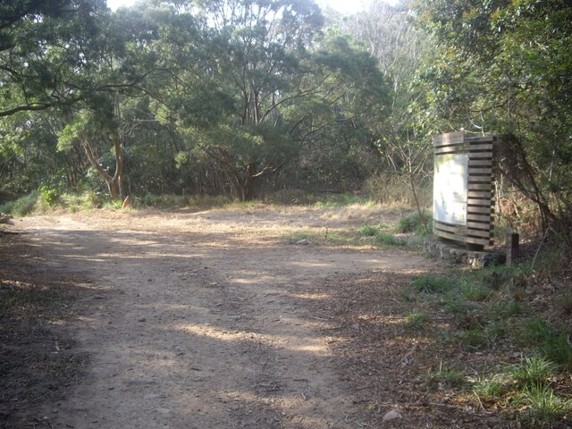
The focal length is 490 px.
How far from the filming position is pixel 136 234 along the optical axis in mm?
14344

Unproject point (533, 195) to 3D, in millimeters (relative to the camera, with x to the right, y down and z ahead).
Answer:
(3715, -289, 7410)

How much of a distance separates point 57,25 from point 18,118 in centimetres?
706

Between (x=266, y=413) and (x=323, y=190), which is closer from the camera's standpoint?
(x=266, y=413)

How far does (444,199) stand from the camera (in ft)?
29.9

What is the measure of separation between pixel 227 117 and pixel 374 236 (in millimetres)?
9026

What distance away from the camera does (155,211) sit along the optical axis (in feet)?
70.8

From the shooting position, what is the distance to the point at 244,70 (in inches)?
827

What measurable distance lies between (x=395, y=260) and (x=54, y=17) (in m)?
8.40

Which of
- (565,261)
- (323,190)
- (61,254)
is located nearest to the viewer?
(565,261)

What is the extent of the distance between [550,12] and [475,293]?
13.3ft

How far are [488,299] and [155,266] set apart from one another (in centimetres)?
582

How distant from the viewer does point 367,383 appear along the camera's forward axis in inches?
163

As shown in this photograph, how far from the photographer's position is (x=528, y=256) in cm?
767

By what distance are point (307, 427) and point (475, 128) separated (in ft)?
26.7

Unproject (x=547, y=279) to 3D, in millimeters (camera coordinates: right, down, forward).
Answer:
(3292, 816, 6207)

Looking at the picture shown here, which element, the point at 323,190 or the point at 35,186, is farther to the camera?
the point at 35,186

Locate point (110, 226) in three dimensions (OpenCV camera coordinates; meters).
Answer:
(-6.02, 0.41, 16.91)

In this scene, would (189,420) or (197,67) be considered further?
(197,67)

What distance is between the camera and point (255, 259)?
980cm

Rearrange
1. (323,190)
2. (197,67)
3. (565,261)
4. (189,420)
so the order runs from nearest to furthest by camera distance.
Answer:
(189,420)
(565,261)
(197,67)
(323,190)

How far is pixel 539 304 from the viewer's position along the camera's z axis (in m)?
5.55

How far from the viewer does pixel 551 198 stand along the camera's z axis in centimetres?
759
